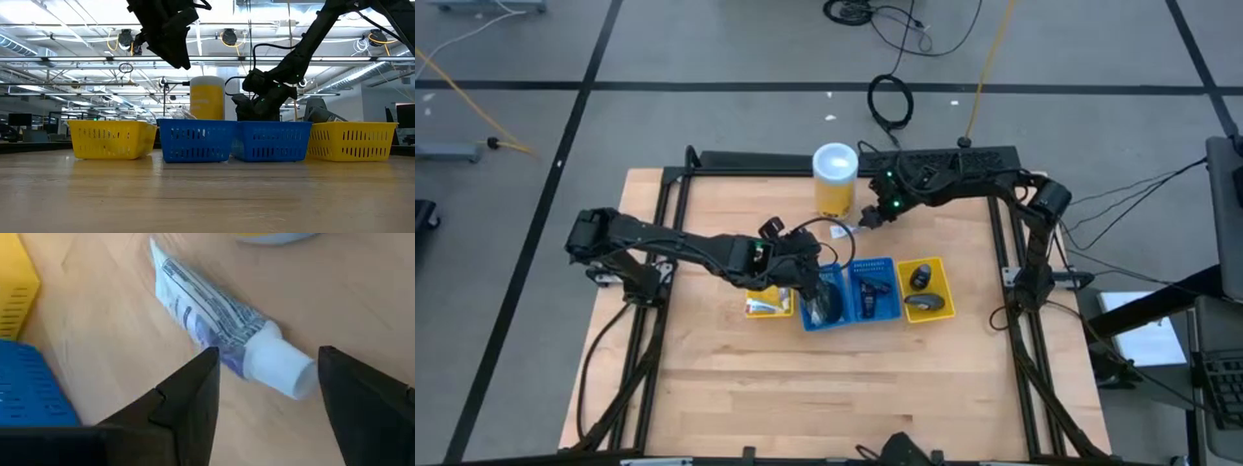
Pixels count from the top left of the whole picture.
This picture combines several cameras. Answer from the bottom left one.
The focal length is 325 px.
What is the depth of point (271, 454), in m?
0.133
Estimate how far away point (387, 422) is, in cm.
6.6
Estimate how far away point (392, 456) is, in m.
0.064
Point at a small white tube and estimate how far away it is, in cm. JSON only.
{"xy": [220, 328], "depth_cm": 13.9}
